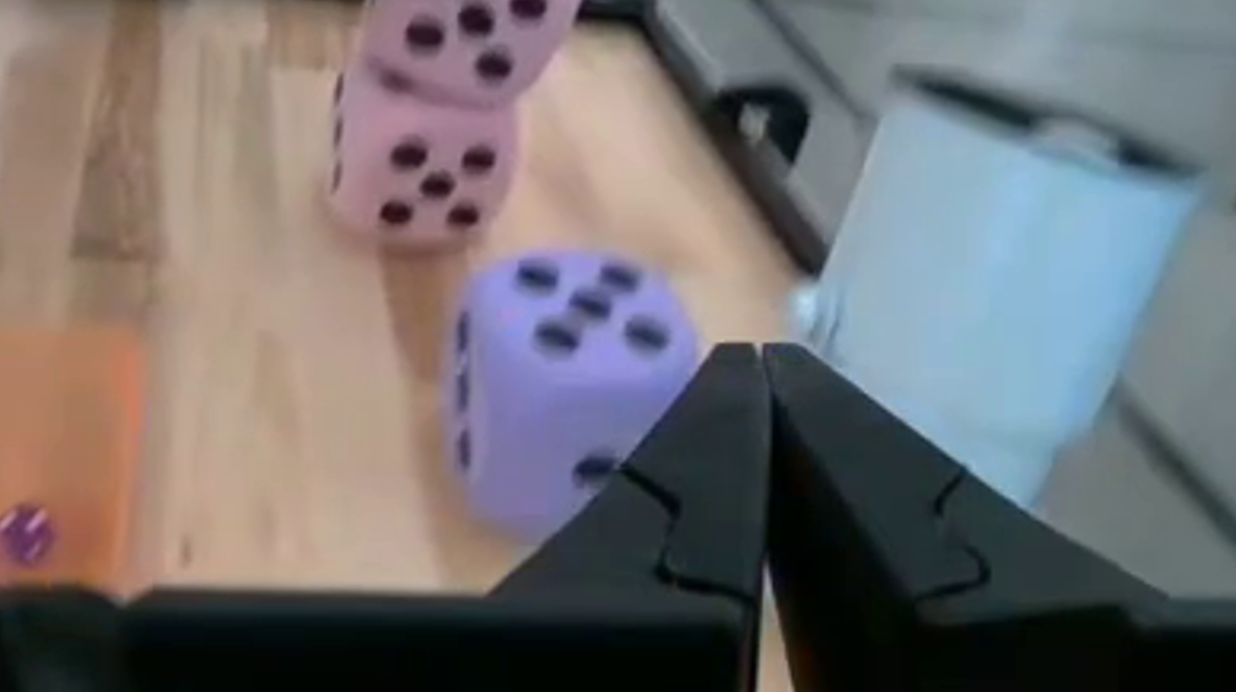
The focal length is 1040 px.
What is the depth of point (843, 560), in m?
0.071
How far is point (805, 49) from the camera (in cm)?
307.4
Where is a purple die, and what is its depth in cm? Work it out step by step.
Position in the image: (573, 347)
Edges: (457, 475), (635, 267)
Size in the image = √((635 − 457)² + (475 − 267)²) = 274 px
Physical size ≈ 10.1 cm
Distance from the camera = focal length × physical size ÷ size in the image = 1040 × 10.1 ÷ 274 = 38.3 cm
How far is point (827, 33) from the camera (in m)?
3.219
